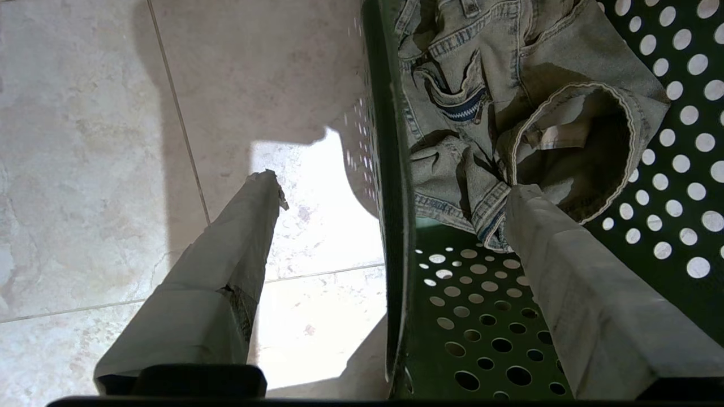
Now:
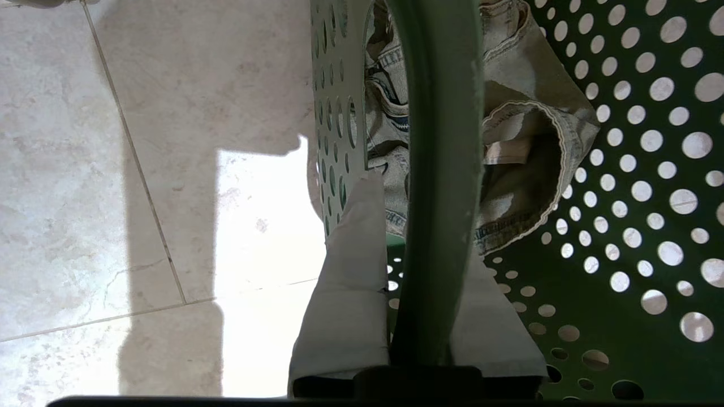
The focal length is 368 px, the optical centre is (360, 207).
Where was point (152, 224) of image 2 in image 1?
[199, 208]
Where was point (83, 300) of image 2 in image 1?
[133, 279]
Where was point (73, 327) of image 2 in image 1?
[122, 303]
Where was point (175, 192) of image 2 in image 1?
[223, 178]
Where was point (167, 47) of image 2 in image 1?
[222, 34]
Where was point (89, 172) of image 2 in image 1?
[143, 155]
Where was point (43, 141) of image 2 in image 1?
[102, 124]
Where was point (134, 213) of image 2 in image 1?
[183, 197]
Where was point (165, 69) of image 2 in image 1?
[219, 56]
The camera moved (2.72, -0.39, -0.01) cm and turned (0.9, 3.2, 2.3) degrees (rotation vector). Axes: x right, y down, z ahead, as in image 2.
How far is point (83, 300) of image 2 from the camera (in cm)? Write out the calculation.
In image 1: (133, 279)
Lens distortion: small
Without the rotation = (133, 279) rotated by (-0.9, -3.2, -2.3) degrees = (106, 298)
Disparity in x = 106 − 83 = 23 px
Pixels from centre = 106 − 360 = -254 px
Depth = (focal length × move right − pixels from centre × move ahead) ÷ disparity = (368 × 2.72 − (-254) × (-0.01)) ÷ 23 = (1000.96 − 2.54) ÷ 23 = 998.42 ÷ 23 = 43.4 cm
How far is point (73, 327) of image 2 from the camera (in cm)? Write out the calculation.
In image 1: (122, 303)
Lens distortion: small
Without the rotation = (122, 303) rotated by (-0.9, -3.2, -2.3) degrees = (95, 323)
Disparity in x = 95 − 73 = 22 px
Pixels from centre = 95 − 360 = -265 px
Depth = (focal length × move right − pixels from centre × move ahead) ÷ disparity = (368 × 2.72 − (-265) × (-0.01)) ÷ 22 = (1000.96 − 2.65) ÷ 22 = 998.31 ÷ 22 = 45.4 cm
